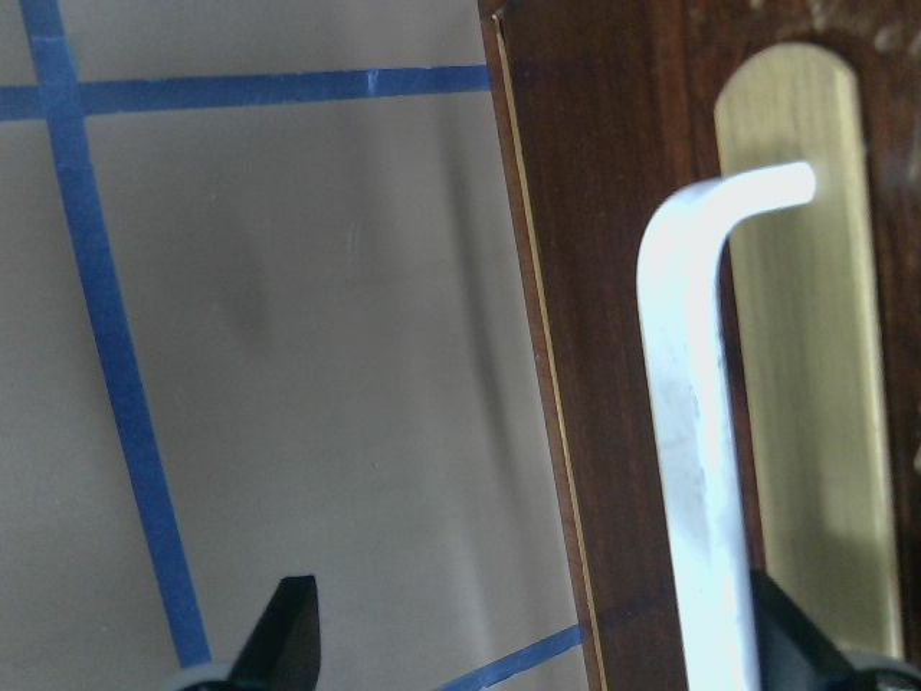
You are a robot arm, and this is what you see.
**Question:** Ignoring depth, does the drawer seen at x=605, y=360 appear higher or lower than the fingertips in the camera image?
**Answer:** In the camera image, the drawer seen at x=605, y=360 appears higher than the fingertips.

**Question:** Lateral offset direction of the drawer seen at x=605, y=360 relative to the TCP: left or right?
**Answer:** That's right.

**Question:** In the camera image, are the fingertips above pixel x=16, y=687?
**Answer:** Yes.

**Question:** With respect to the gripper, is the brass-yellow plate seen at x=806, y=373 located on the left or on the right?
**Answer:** Hmm, right.

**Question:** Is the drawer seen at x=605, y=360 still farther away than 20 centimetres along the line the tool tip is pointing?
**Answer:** no

